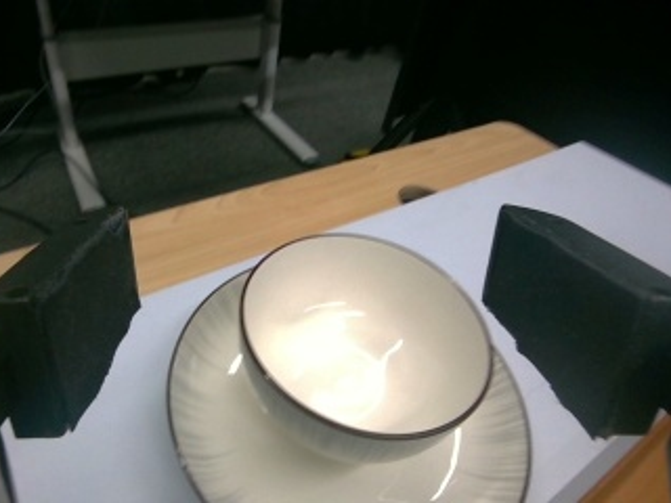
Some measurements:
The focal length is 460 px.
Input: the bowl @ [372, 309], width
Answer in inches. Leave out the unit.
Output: 4.4
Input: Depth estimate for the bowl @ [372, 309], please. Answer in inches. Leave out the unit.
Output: 10.1
